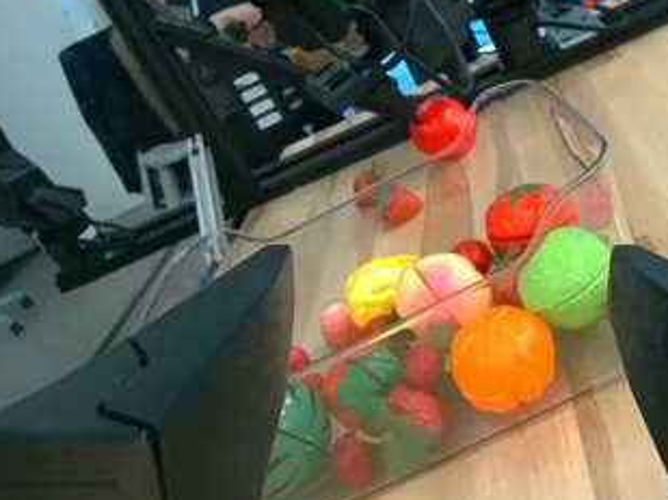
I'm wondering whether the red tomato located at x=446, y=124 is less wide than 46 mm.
Nope

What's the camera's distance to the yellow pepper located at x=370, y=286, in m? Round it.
Its depth is about 0.38 m.

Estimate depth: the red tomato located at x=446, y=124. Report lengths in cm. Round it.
Depth: 65 cm.

